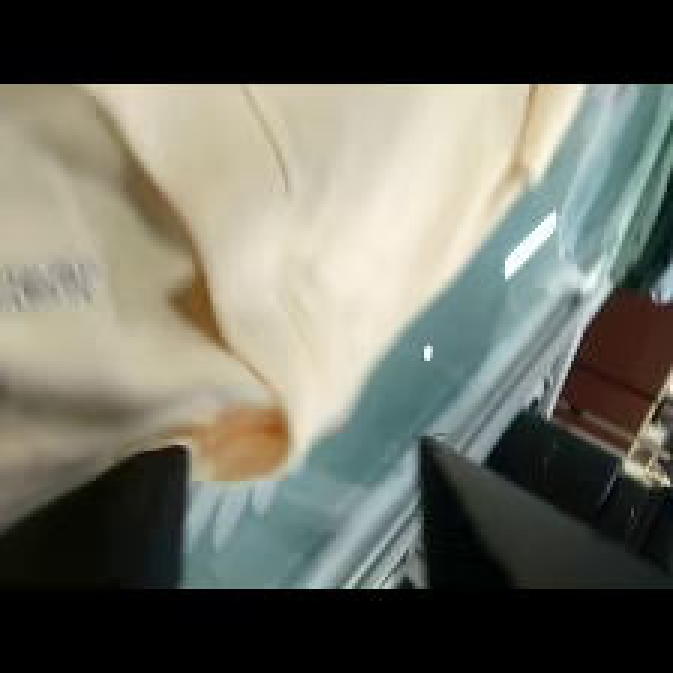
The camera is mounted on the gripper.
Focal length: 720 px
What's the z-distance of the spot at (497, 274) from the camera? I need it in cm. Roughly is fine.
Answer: That's 36 centimeters.
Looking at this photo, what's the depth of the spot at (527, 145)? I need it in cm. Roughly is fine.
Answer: The spot at (527, 145) sits about 28 centimeters away.
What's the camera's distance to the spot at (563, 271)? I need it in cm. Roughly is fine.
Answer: The camera is 49 centimeters from the spot at (563, 271).
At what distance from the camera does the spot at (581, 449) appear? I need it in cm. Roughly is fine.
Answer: Its depth is about 46 centimeters.
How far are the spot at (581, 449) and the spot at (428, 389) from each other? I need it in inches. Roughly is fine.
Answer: Best guess: 6 inches.
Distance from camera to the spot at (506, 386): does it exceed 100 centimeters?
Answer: No
